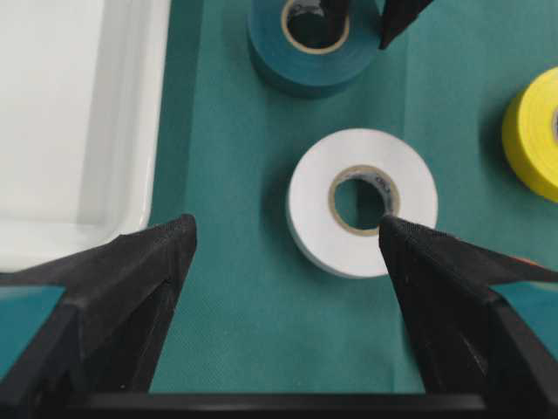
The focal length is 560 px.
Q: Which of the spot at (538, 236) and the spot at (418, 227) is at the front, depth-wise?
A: The spot at (418, 227).
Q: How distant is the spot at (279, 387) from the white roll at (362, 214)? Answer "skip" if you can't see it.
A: 0.098 m.
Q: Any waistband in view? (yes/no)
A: No.
